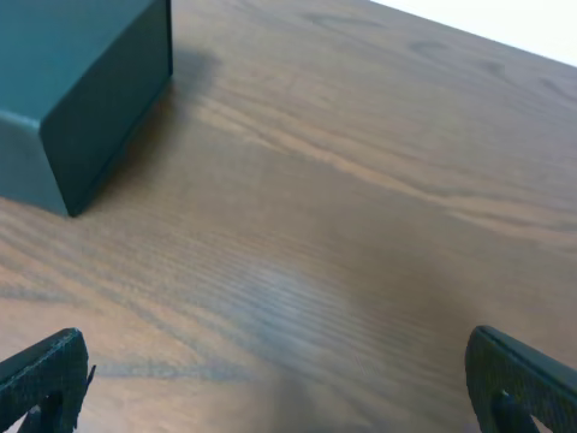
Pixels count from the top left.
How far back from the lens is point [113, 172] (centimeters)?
28.4 centimeters

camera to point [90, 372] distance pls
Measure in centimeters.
20.3 centimeters

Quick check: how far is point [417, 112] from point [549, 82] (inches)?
8.6 inches

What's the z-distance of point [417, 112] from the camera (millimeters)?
400 millimeters

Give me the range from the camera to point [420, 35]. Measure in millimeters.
502 millimeters

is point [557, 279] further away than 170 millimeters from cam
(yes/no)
Yes

